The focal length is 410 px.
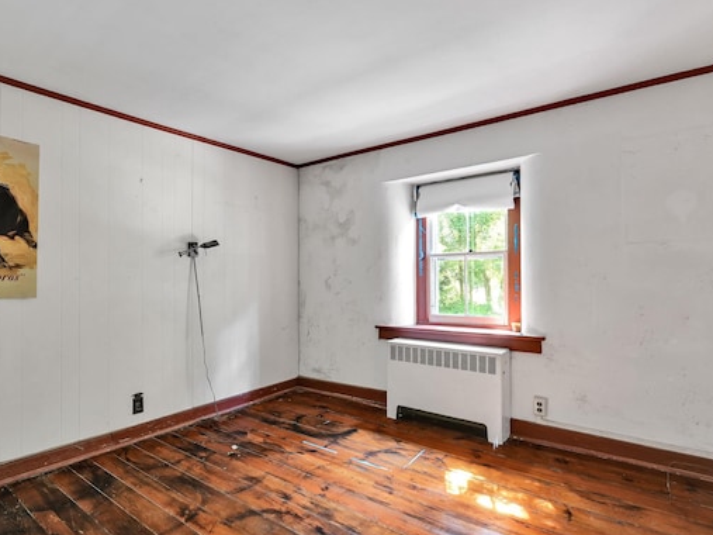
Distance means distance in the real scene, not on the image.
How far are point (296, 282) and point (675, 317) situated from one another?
10.5 ft

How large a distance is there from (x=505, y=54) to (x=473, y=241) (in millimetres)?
1693

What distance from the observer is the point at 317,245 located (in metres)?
4.37

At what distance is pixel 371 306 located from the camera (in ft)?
13.0

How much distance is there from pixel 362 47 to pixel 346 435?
8.67 feet

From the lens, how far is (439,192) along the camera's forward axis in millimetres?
3784

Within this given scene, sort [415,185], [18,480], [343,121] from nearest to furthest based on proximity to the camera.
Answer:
[18,480], [343,121], [415,185]

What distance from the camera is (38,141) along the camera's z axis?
8.20ft

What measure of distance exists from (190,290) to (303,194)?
171 cm

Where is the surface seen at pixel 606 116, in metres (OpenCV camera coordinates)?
(1.68, -1.02, 2.90)

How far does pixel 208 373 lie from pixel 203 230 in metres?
1.26

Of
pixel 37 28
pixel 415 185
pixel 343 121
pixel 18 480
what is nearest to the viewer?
pixel 37 28

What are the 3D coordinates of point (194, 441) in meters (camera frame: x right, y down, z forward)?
(-1.21, 1.29, 2.95)

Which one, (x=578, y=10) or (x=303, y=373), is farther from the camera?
(x=303, y=373)

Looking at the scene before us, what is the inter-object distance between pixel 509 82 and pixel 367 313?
2.26m

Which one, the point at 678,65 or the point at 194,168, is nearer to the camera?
the point at 678,65

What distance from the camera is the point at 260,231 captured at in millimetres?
4072

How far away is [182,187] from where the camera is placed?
335 cm

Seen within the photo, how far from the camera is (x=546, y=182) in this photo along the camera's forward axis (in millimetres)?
3124

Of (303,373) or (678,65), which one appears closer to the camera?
(678,65)

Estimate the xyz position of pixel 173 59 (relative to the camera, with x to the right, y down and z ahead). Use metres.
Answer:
(-1.03, -1.17, 2.24)

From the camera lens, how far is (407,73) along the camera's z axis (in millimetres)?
2510

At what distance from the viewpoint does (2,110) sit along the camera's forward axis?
235 cm
